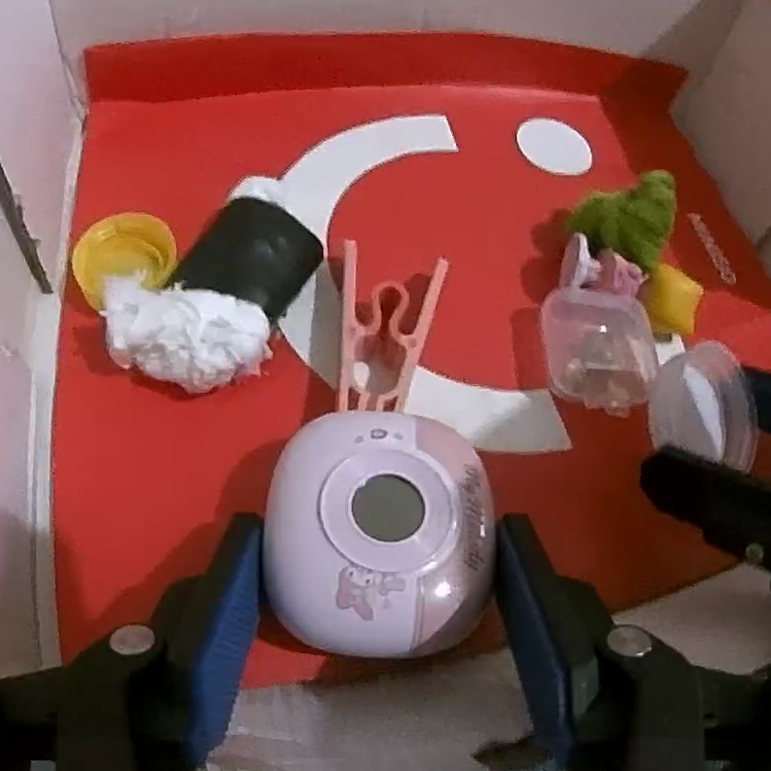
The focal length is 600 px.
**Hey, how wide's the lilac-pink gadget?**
4.2 cm.

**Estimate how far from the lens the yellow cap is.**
15.4 cm.

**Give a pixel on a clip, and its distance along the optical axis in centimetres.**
389,325, 15.3 cm

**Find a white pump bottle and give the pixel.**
Not in frame.

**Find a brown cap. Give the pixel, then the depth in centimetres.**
No brown cap in view.

